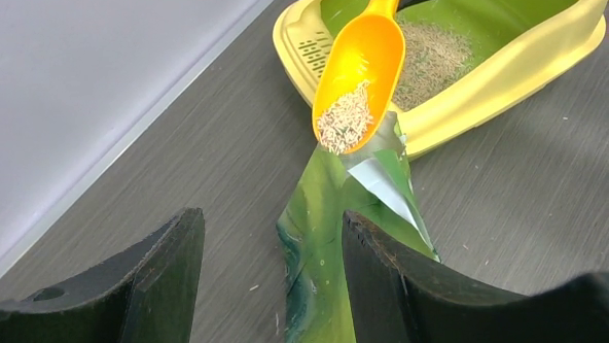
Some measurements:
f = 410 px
my fingertips and the orange scoop: how far apart in mm? A rough figure will do.
~229mm
How much does the wrist need to advance for the fingertips to be even with the green pouch in mm? A rough figure will do.
~75mm
Looking at the image, is the green pouch situated on the gripper's left or right?
right
